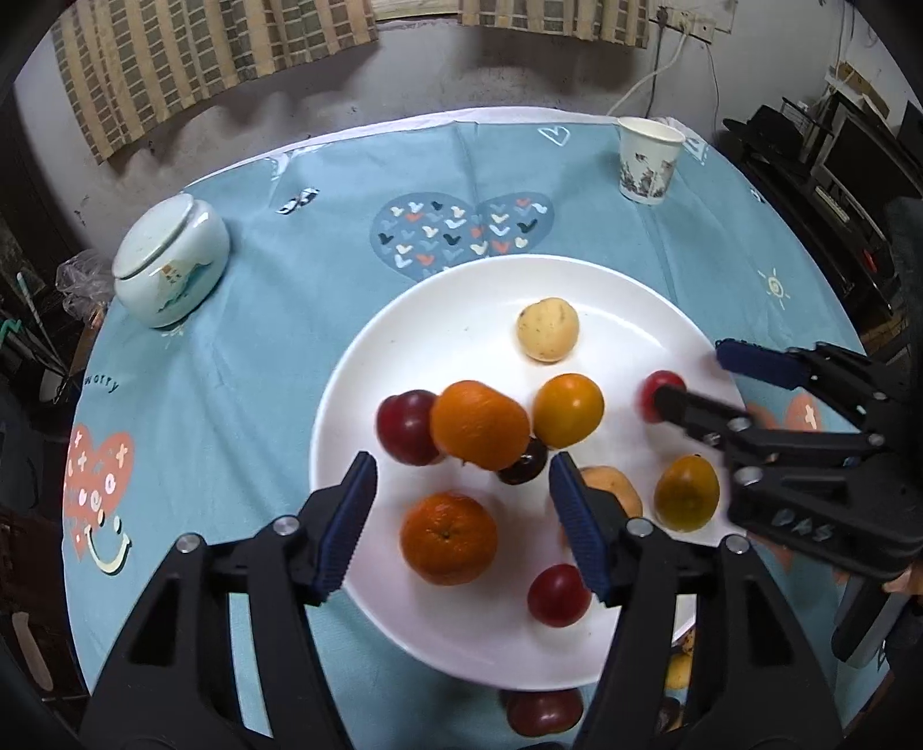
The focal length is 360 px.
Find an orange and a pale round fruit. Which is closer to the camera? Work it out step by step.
Orange: pixel (480, 424), depth ≈ 13.8 cm
Pale round fruit: pixel (547, 329), depth ≈ 19.7 cm
Depths: 13.8 < 19.7
Closer: orange
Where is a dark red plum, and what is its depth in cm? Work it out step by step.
Location: (404, 426)
Edges: (404, 393), (410, 465)
Size in pixels = √((410 - 404)² + (465 - 393)²) = 72 px
Physical size ≈ 3.6 cm
Depth = focal length × physical size / size in pixels = 360 × 3.6 / 72 = 18.0 cm
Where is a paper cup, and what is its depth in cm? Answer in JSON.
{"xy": [649, 159], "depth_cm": 26.6}
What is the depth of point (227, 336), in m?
0.244
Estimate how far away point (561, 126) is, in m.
0.382
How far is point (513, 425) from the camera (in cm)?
14.2
